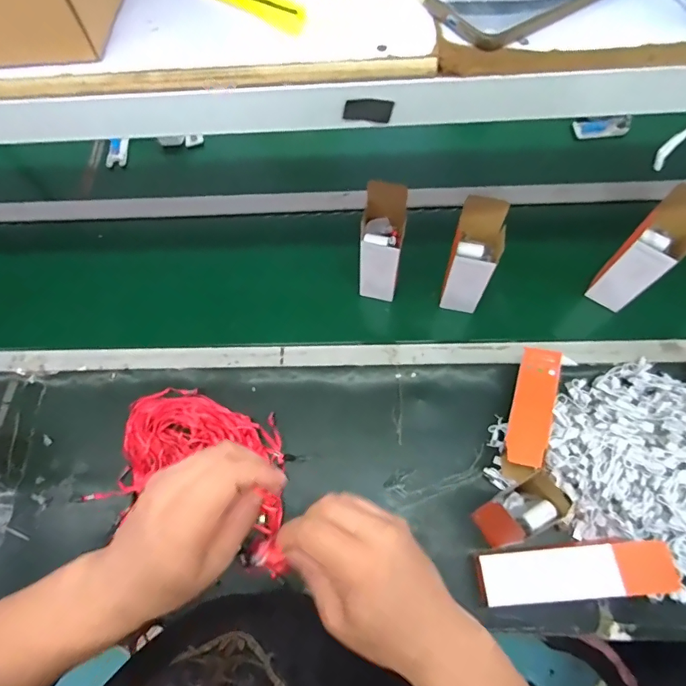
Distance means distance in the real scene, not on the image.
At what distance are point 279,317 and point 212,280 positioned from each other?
0.190m

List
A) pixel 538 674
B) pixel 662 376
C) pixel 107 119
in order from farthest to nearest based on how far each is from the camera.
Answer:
1. pixel 538 674
2. pixel 662 376
3. pixel 107 119

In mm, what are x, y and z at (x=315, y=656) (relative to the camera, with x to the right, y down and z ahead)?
(-22, 253, 364)

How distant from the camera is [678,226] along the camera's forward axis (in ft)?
2.211

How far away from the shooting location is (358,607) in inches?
11.36

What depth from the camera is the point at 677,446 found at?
0.676 metres

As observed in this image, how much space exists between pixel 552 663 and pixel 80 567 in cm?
134.9

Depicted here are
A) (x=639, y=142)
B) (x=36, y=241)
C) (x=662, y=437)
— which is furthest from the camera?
(x=36, y=241)

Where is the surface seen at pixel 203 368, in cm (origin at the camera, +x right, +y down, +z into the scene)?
(-25.9, 4.7, 83.9)

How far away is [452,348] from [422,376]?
0.261 ft

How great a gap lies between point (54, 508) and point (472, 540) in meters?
0.682

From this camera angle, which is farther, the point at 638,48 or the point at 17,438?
the point at 17,438

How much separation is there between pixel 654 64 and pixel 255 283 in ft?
2.634

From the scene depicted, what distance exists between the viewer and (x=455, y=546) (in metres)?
0.704

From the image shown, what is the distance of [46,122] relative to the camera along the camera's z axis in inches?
14.90

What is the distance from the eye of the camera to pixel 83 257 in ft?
3.503

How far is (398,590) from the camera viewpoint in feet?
0.934

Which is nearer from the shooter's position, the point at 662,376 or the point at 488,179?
the point at 662,376

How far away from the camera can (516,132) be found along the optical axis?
101.0 centimetres

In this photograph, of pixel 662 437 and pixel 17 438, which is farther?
pixel 17 438

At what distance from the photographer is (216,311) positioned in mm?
1038

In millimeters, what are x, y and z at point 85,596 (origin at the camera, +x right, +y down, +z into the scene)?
(-166, 163, 291)

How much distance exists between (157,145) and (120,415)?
0.610m
